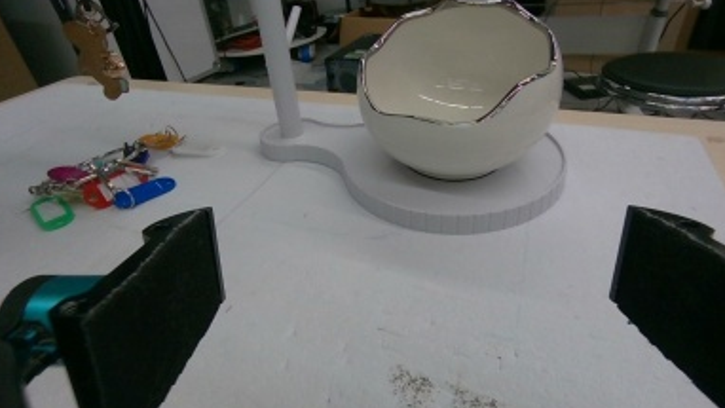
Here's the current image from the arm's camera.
Find the true width of the eggshell bowl seen at 464,84. Tell me briefly.
0.124 m wide.
Along the viewing direction, how far away is the eggshell bowl seen at 464,84? Tell me briefly.
Somewhere near 0.308 m.
